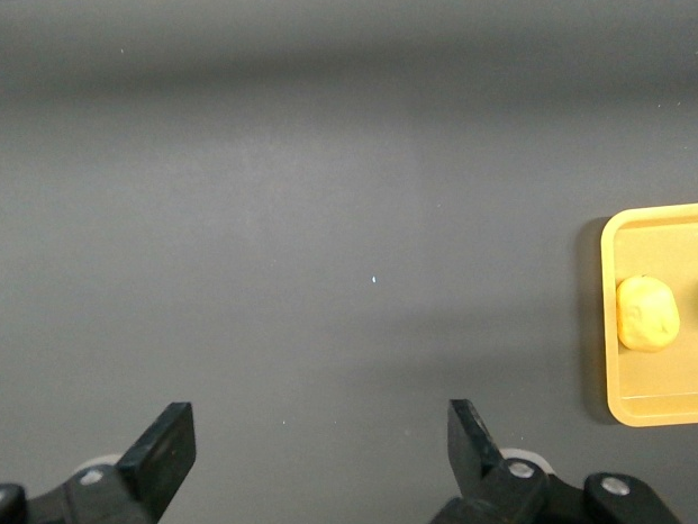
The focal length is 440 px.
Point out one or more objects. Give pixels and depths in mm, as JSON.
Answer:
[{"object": "tray", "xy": [661, 388], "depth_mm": 543}, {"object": "potato", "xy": [646, 312], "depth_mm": 487}]

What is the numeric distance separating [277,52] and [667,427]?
0.681 metres

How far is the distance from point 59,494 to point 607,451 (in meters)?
0.635

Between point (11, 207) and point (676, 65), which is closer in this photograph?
point (676, 65)

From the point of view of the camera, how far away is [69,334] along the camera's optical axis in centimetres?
56.5

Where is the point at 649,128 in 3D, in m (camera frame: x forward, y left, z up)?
(0.522, -0.363, 0.161)

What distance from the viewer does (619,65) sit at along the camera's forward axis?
1.699 feet

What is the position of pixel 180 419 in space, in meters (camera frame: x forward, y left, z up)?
(0.138, 0.054, -0.051)

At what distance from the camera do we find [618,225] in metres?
0.507

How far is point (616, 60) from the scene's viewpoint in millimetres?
518

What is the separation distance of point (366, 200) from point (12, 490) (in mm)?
470

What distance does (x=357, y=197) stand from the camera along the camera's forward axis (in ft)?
1.772

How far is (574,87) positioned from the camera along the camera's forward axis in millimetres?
522

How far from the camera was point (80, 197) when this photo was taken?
55.0 cm

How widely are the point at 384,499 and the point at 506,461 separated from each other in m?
0.526

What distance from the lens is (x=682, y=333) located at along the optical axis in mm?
537
